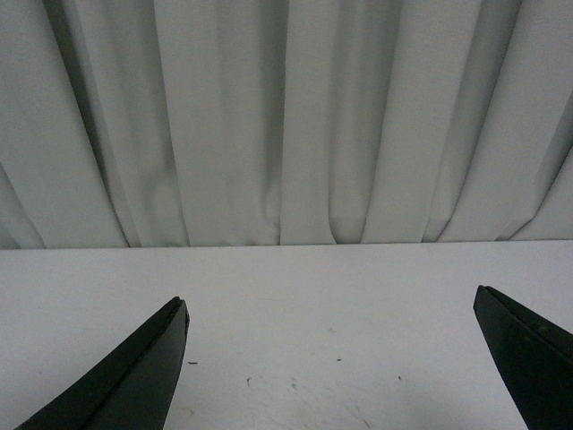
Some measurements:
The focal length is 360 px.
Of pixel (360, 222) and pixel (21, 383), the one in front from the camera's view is pixel (21, 383).
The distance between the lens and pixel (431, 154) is 18.1 inches.
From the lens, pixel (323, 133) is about 17.1 inches away.
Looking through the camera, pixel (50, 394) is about 14.2 inches away.
